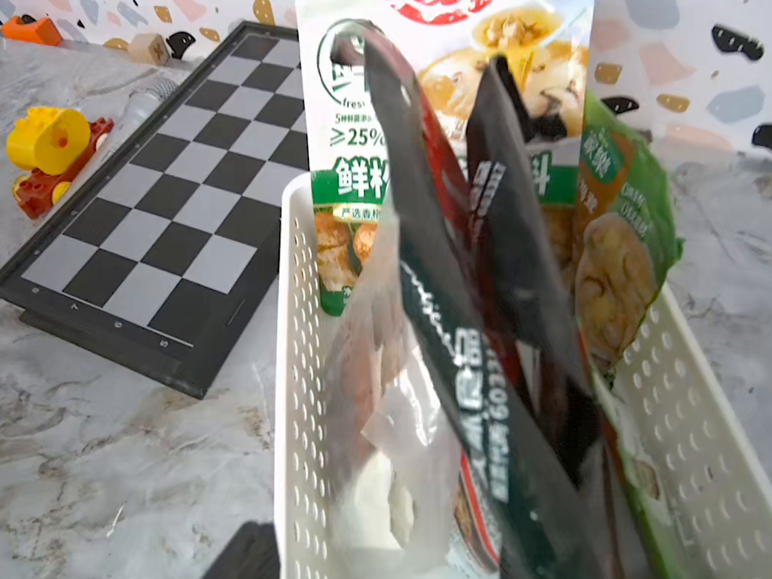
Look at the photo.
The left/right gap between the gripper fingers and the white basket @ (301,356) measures five centimetres to the left.
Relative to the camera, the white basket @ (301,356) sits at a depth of thirty centimetres.
